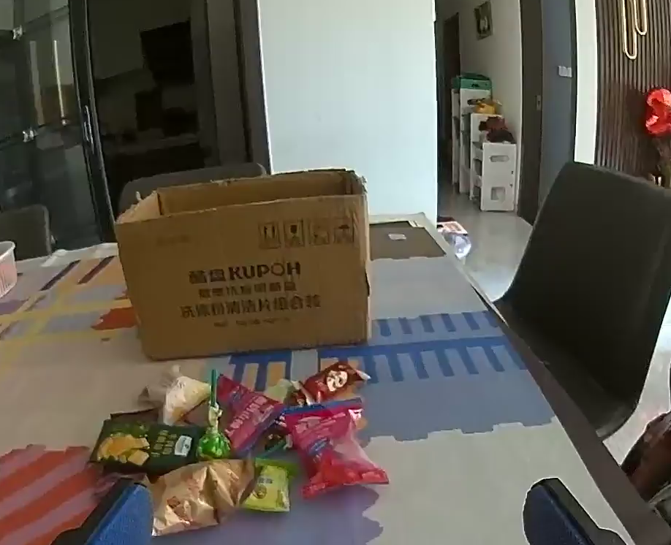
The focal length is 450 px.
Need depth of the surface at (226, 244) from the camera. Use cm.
Approximately 39.2 centimeters.
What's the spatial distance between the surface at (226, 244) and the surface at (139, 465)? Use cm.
~20.1 centimeters
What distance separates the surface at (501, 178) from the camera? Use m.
I'd say 3.621 meters.
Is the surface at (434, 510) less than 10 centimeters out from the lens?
no
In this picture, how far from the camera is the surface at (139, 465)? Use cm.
About 28.1 centimeters from the camera.
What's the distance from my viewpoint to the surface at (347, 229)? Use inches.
Depth: 15.5 inches.
